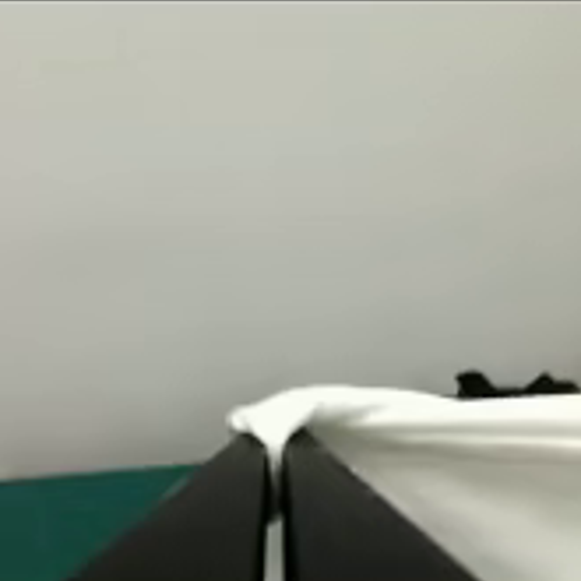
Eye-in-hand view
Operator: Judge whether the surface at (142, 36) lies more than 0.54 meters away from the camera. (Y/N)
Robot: Y
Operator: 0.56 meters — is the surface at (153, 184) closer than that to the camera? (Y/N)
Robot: N
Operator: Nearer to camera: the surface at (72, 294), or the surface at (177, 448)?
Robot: The surface at (72, 294).
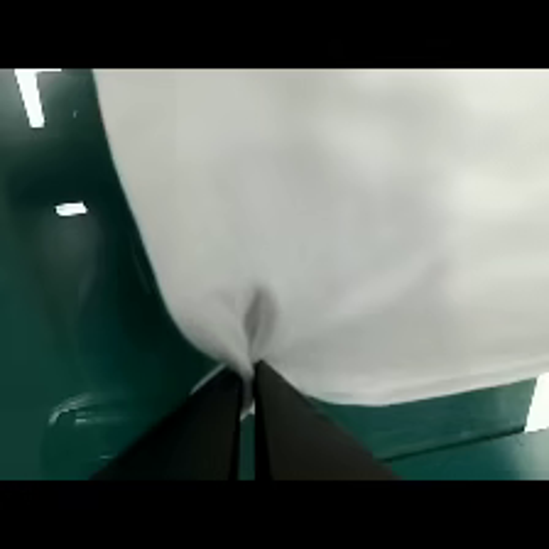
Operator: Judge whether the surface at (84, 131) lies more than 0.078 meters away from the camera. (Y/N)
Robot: Y
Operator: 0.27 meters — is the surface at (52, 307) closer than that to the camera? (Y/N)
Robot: Y
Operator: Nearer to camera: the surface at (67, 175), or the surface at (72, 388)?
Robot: The surface at (67, 175).
